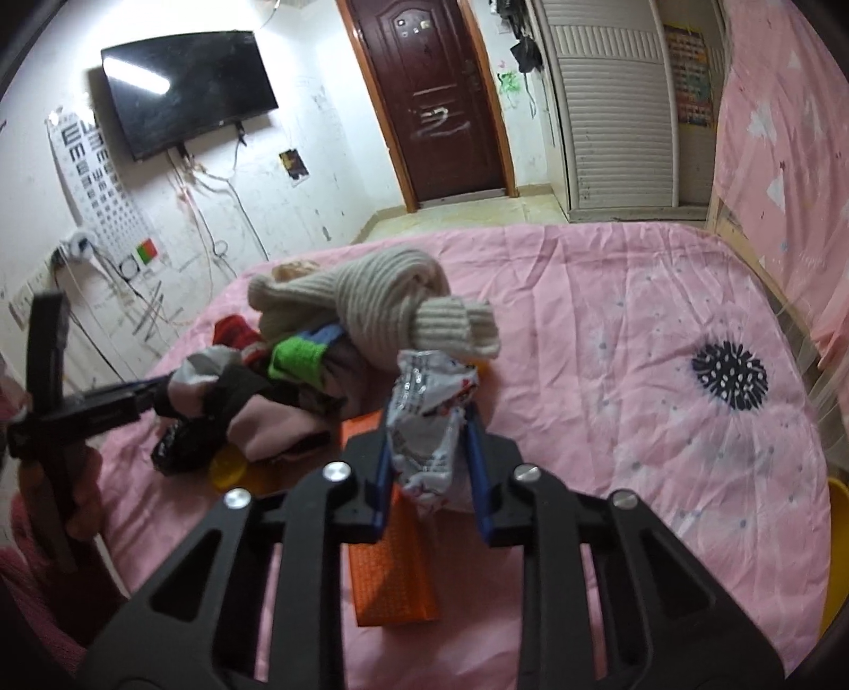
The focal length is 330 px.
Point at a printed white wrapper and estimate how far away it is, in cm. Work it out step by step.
Location: (425, 415)
Edge pixels: (386, 428), (460, 431)
Span in the image = sqrt((460 - 386)^2 + (431 - 428)^2) = 74 px
Actual span: about 2.3 cm
Depth = focal length * actual span / span in the image = 330 * 2.3 / 74 = 10.3 cm
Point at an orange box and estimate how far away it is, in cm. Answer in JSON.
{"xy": [390, 574], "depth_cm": 8.6}
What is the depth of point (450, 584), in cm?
9.7
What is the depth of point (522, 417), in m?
0.147
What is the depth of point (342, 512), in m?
0.070
